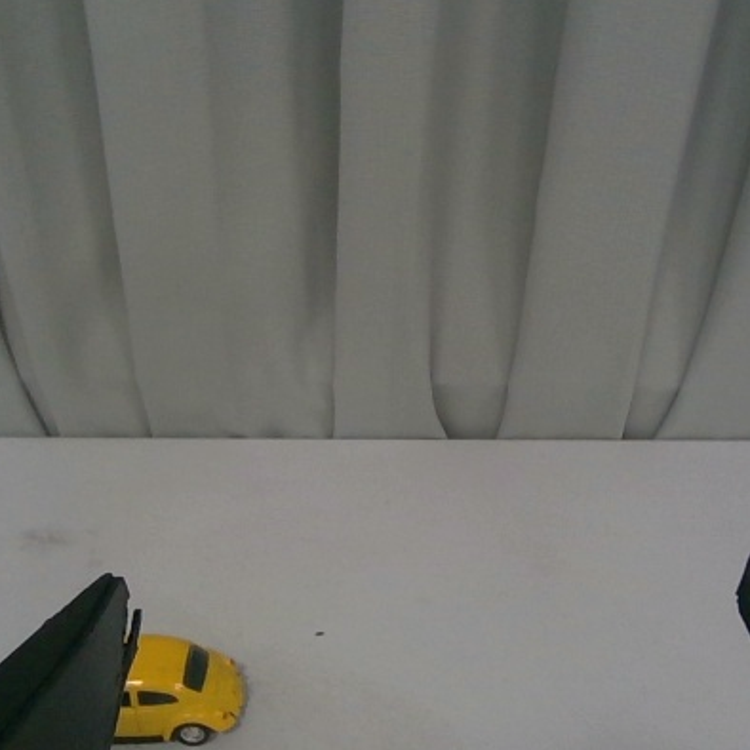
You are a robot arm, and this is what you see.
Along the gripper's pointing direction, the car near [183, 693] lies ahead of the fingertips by 0.16m.
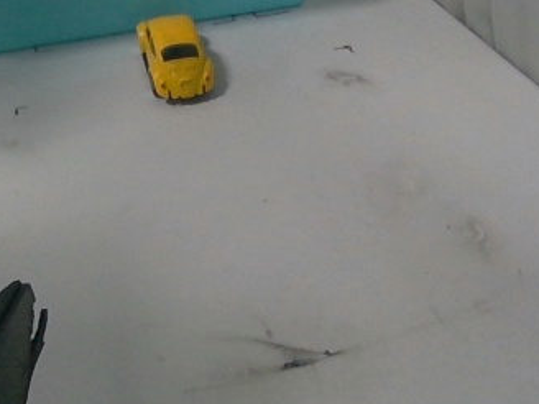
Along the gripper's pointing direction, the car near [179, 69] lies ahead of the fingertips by 0.36m.
